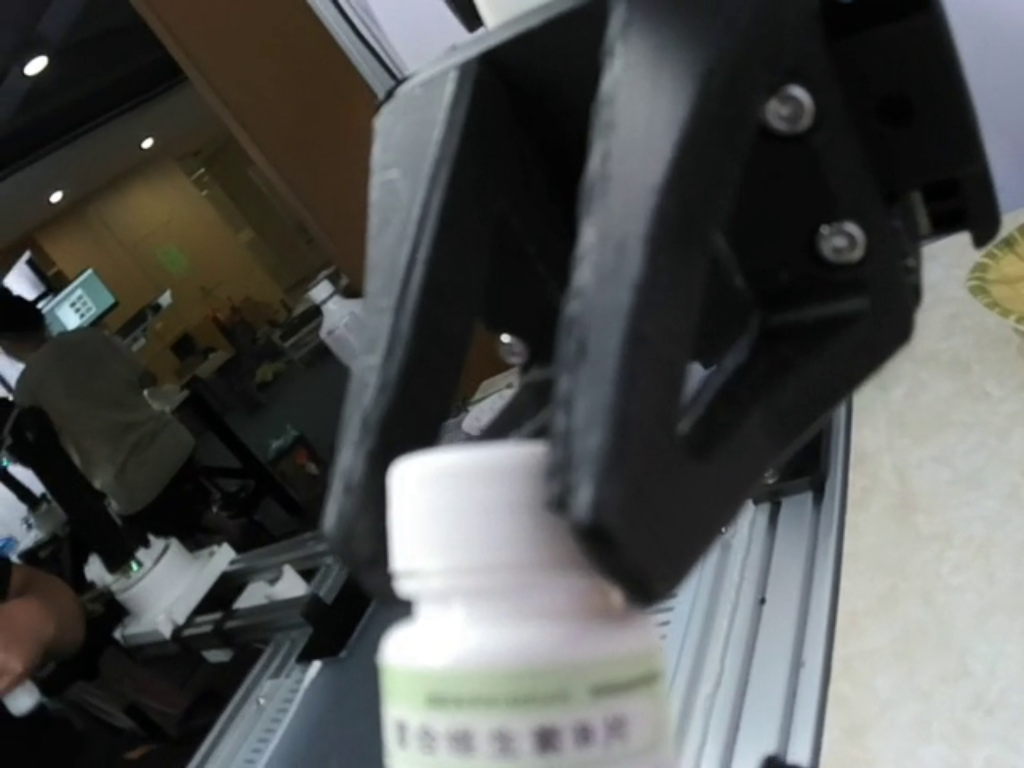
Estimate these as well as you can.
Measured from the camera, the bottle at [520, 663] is 70 mm away.
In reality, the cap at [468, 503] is 12 mm wide.
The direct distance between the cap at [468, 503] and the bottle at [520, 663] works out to 15 mm.
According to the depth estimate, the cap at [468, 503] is 73 mm from the camera.
